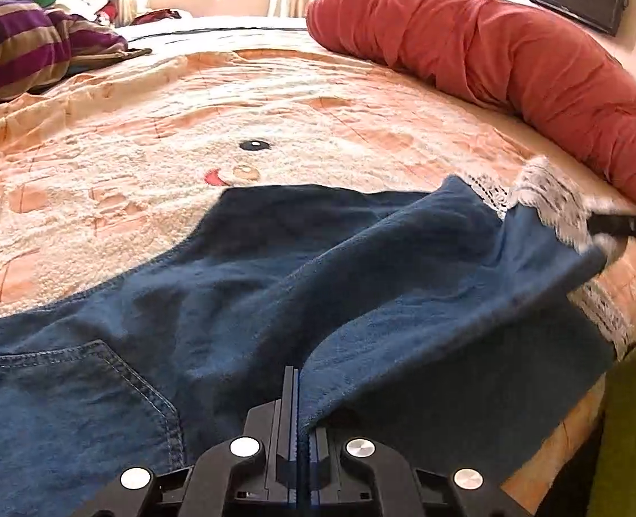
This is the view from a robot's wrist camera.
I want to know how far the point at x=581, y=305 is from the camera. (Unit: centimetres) I'd estimate 21.9 cm.
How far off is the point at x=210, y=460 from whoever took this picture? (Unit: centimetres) I'd estimate 6.8 cm.
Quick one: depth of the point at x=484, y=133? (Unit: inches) About 20.9 in.
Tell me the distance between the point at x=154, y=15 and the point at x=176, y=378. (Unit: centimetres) I'd say 269.3 cm.
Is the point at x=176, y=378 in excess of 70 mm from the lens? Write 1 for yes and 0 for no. 1
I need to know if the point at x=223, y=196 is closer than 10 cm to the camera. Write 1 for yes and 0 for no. 0
